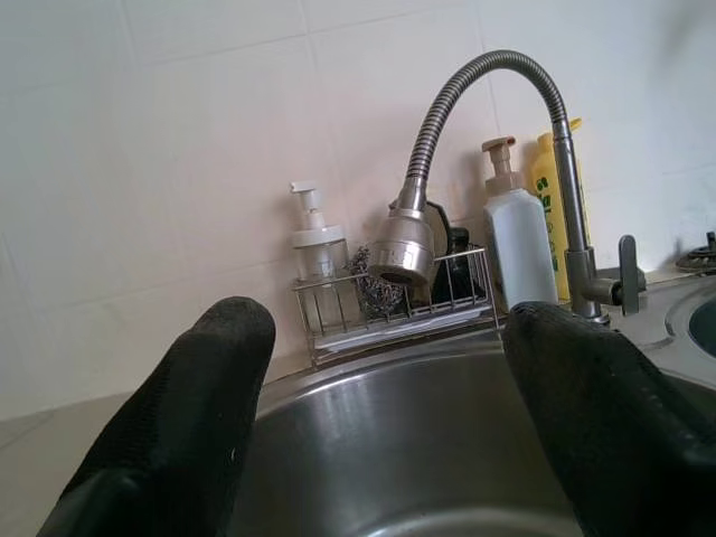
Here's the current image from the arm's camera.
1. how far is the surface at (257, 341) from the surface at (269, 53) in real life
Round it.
48 centimetres
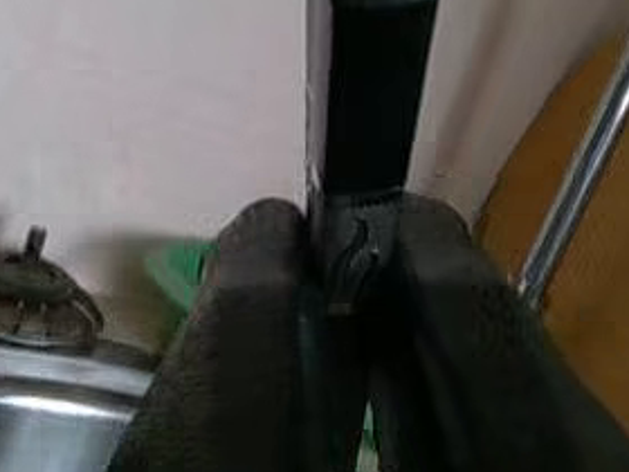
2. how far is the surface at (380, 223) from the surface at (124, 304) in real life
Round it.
37 centimetres
